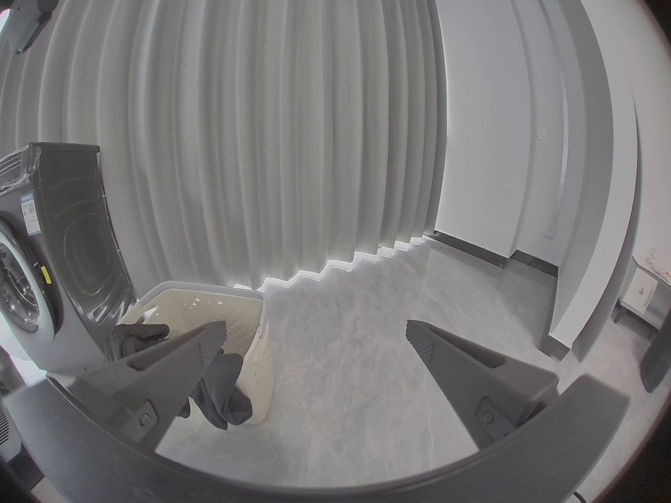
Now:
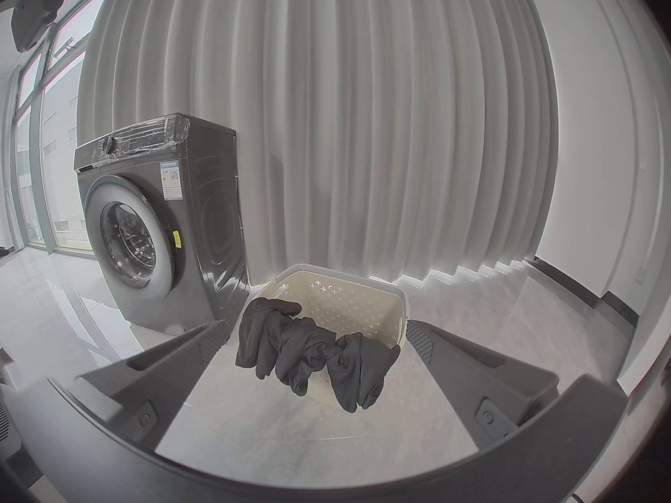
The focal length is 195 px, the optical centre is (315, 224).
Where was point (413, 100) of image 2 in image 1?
[282, 95]
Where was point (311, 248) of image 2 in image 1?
[197, 260]
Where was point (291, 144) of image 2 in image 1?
[154, 154]
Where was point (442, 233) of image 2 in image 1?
[331, 224]
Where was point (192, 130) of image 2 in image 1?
[44, 157]
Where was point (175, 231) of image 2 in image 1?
[43, 267]
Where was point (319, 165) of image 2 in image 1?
[187, 172]
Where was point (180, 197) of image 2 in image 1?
[39, 230]
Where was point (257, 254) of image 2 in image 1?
[142, 276]
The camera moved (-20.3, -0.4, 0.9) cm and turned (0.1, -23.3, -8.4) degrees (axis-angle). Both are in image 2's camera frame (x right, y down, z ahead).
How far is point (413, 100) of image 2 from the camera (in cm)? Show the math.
Same point in image 1: (282, 95)
Lens distortion: too large to triangulate
Depth: about 76.9 cm
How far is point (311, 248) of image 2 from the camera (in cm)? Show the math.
Same point in image 1: (197, 260)
Lens distortion: too large to triangulate
Depth: about 107.6 cm
